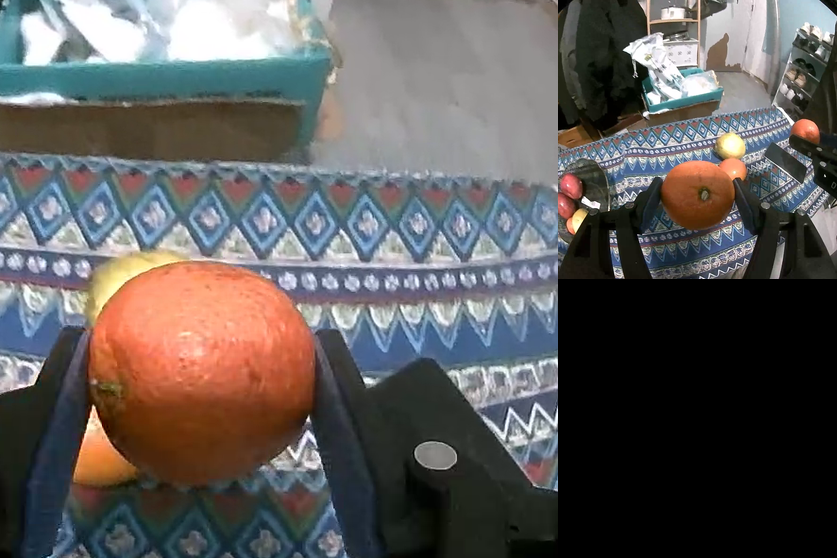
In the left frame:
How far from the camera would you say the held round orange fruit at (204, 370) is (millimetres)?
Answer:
95 mm
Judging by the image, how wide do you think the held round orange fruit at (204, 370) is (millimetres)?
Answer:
42 mm
